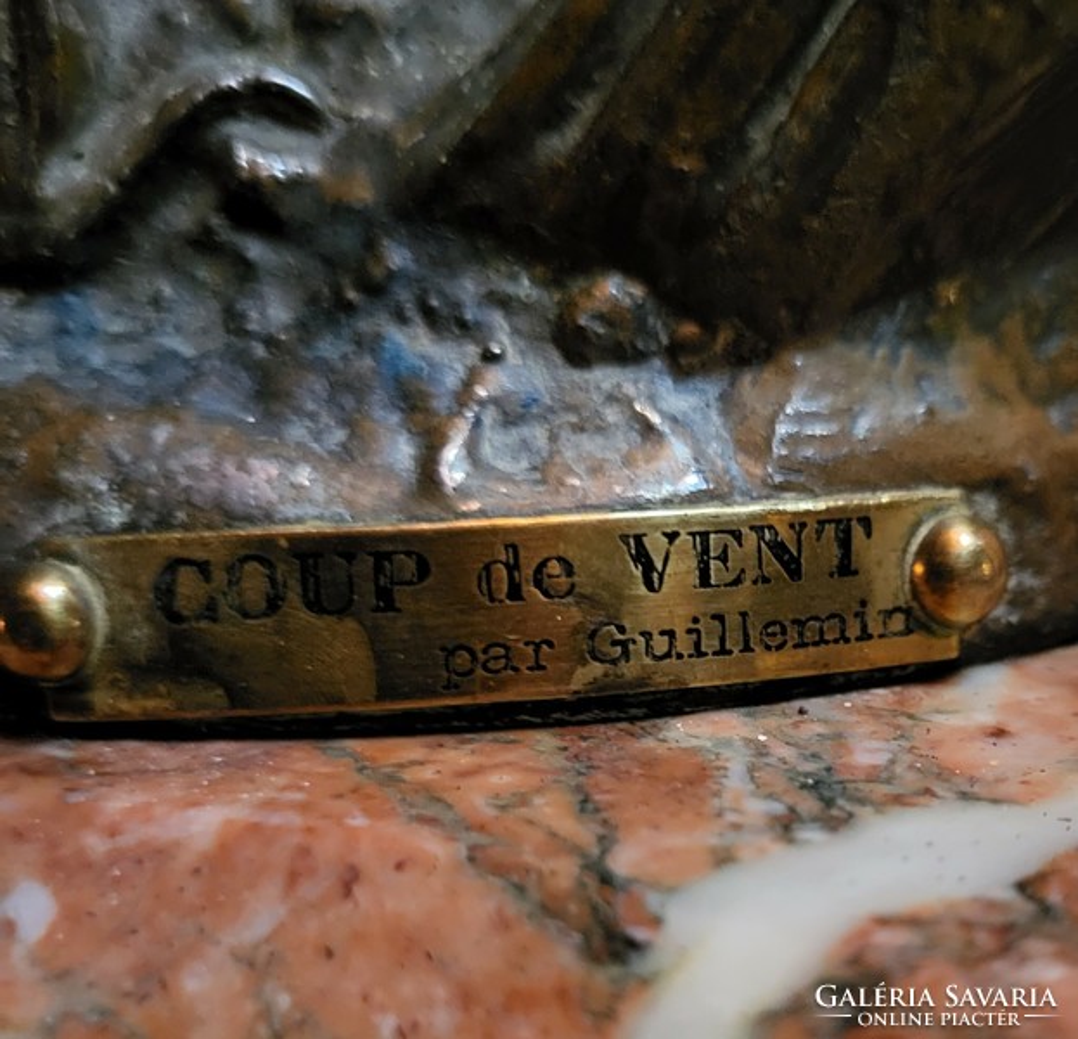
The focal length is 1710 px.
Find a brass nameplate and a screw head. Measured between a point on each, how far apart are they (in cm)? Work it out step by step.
Brass nameplate: at (500, 608), depth ≈ 11.1 cm
Screw head: at (959, 572), depth ≈ 11.7 cm
Difference across the image ≈ 3.1 cm
Depth difference = 11.7 - 11.1 = 0.6 cm
Distance = √(difference across the image² + depth difference²) = √(3.1² + 0.6²) = 3.2 cm
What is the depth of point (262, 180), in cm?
11.6
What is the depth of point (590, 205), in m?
0.120
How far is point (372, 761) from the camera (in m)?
0.109
